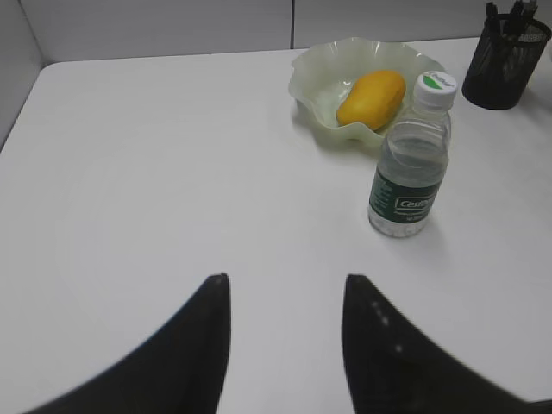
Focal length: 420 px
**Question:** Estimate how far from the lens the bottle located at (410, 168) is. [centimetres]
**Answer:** 36.6 centimetres.

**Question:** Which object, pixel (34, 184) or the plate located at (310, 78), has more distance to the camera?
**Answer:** The plate located at (310, 78).

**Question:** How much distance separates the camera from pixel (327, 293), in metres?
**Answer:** 0.387 metres.

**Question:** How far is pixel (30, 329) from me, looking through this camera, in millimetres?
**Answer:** 363 millimetres.

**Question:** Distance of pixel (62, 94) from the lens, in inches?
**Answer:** 23.9 inches.

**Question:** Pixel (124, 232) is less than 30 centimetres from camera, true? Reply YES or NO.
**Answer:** NO.

